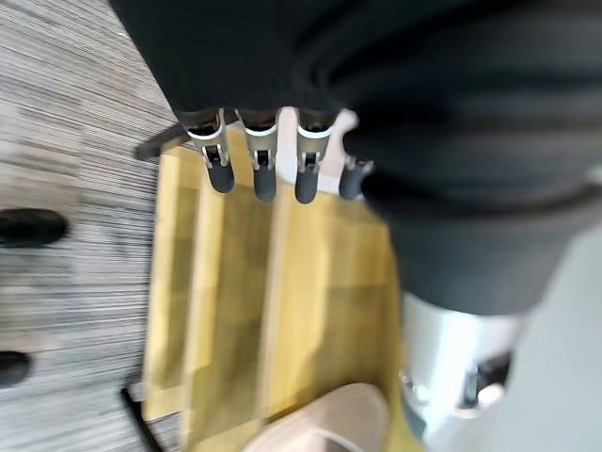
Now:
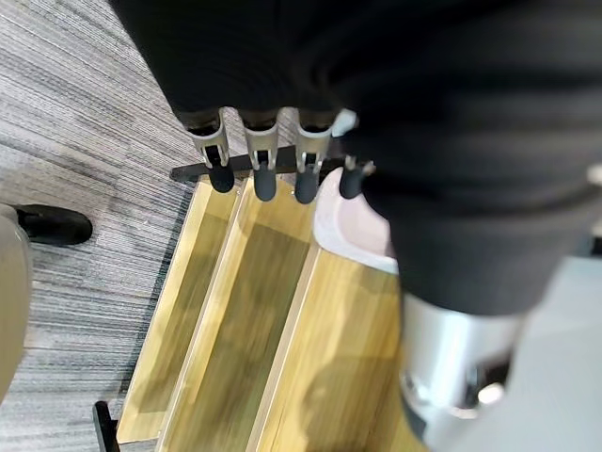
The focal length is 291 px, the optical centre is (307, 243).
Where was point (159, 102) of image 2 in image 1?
[103, 79]
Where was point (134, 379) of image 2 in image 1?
[147, 362]
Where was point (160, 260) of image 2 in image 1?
[143, 244]
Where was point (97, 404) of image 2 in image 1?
[122, 391]
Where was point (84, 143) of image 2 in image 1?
[34, 137]
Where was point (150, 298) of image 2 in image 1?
[144, 282]
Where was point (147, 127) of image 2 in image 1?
[96, 108]
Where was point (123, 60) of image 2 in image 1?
[52, 40]
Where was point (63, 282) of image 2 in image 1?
[53, 283]
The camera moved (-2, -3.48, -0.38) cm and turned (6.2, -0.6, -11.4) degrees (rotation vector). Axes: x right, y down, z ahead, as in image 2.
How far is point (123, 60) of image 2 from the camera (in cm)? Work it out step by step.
Match in image 1: (52, 40)
Lens distortion: too large to triangulate
Depth: about 52.6 cm
